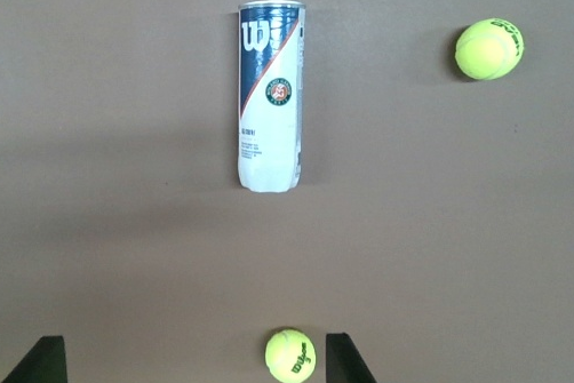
Wider than 12 cm? I mean the can at (270, 24).
A: No B: Yes
Answer: A: No
How long is the can at (270, 24)?
A: 21 cm B: 11 cm
Answer: A: 21 cm
What's the z-distance of the can at (270, 24) from the camera?
A: 69 cm B: 102 cm C: 47 cm
Answer: C: 47 cm
Estimate the real-world distance between the ball at (491, 46) and the can at (270, 24).
A: 17 cm B: 11 cm C: 24 cm
Answer: C: 24 cm
